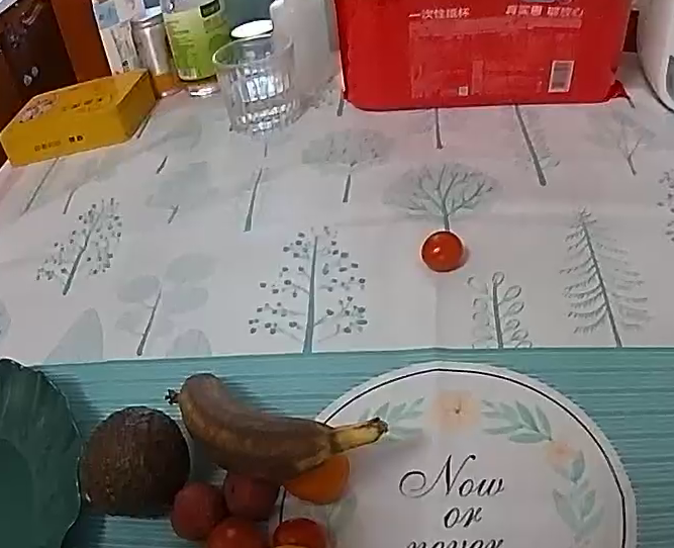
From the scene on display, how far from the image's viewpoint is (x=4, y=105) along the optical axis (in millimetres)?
1705

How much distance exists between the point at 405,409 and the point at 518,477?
0.081 meters

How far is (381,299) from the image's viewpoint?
0.435 meters

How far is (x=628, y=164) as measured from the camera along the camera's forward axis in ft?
1.724

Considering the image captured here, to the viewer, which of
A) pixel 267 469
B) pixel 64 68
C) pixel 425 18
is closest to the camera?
pixel 267 469

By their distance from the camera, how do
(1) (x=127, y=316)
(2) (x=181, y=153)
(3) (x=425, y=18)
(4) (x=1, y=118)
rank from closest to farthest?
(1) (x=127, y=316) → (3) (x=425, y=18) → (2) (x=181, y=153) → (4) (x=1, y=118)

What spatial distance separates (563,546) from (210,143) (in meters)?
0.518

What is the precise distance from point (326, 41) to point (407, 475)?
517 millimetres

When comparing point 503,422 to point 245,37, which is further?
point 245,37

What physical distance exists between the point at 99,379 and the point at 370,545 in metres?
0.236

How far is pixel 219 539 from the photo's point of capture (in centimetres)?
29.4

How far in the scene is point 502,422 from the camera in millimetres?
349

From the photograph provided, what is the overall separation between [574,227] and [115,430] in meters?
0.364

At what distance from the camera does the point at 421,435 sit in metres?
0.351

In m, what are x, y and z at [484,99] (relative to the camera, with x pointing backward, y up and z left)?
(-0.614, 0.185, -0.144)

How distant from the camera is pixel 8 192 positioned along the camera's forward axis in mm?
665

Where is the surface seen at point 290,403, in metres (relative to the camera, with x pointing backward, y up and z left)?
(-0.382, -0.080, 0.030)

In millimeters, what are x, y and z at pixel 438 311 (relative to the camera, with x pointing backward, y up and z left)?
(-419, -26, -69)

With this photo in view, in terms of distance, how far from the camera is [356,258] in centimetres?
47.1

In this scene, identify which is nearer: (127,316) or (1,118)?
(127,316)

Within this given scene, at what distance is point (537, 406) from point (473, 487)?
2.68 inches

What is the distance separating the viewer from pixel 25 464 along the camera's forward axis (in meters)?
0.372

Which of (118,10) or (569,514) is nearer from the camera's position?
(569,514)
